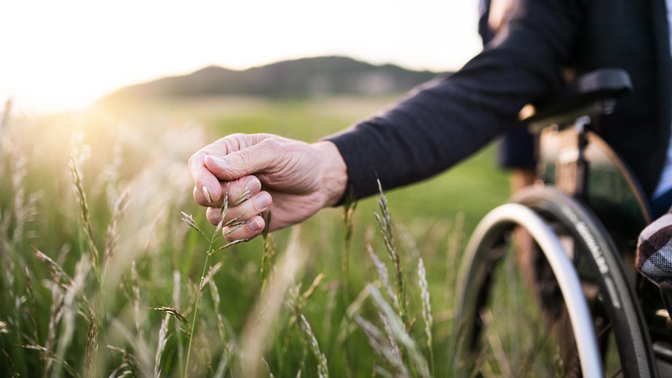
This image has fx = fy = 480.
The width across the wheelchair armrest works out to 2.3 in.
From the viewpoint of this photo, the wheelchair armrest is 29.1 in away.
